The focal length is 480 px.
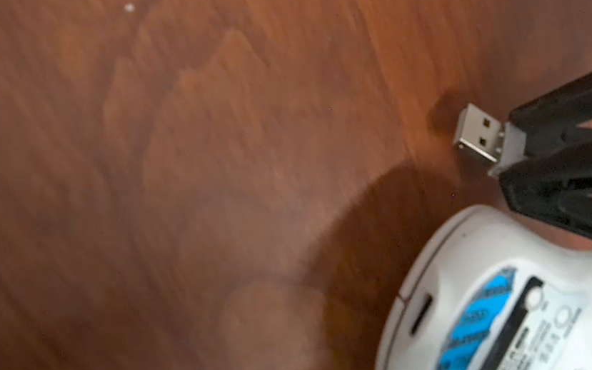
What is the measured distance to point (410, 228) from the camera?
121 millimetres

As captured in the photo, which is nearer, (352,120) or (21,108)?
(21,108)

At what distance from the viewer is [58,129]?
0.09 m

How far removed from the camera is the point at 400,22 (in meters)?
0.11

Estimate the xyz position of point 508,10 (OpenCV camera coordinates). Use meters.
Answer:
(0.061, -0.048, 0.129)

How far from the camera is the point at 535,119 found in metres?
0.12

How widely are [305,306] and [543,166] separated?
0.07m

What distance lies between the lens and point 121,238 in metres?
0.10

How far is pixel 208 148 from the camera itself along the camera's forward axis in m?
0.10

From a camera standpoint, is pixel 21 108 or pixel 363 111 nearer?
pixel 21 108

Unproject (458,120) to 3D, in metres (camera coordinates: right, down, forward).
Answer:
(0.044, -0.016, 0.124)

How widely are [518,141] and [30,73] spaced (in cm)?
10.7

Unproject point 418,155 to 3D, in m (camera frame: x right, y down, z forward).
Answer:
(0.032, -0.007, 0.120)

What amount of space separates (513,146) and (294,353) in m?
0.07

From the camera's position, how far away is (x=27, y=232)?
3.54 inches

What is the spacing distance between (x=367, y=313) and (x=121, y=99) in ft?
0.23

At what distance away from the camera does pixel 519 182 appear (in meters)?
0.12

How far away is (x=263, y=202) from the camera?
0.10 metres

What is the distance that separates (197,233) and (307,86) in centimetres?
3.6

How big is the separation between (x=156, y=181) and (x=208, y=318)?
0.03 meters
